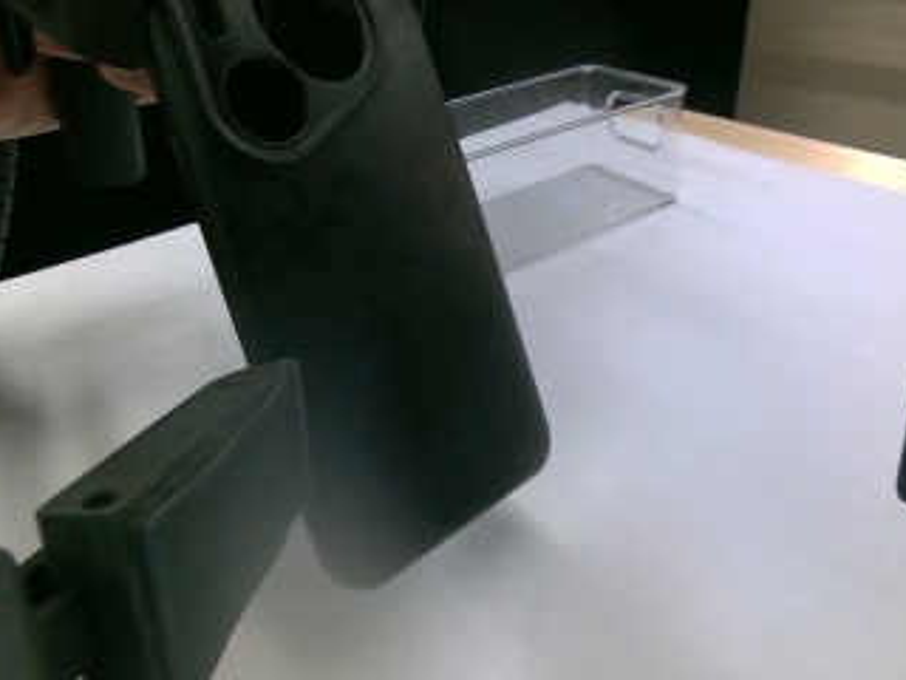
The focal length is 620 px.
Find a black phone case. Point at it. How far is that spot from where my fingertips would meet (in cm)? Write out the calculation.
Where the fingertips would meet: pixel (593, 375), depth ≈ 11.2 cm
Black phone case: pixel (324, 168), depth ≈ 13.7 cm
Forward = object depth - fingertip depth = 13.7 - 11.2 = 2.5 cm
Right of the fingertips ≈ -5.8 cm
Down from the fingertips ≈ -4.5 cm
Total distance = sqrt(forward^2 + right^2 + down^2) = sqrt(2.5^2 + (-5.8)^2 + (-4.5)^2) = 7.8 cm
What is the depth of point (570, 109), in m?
0.428
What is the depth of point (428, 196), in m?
0.156
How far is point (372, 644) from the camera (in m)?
0.182
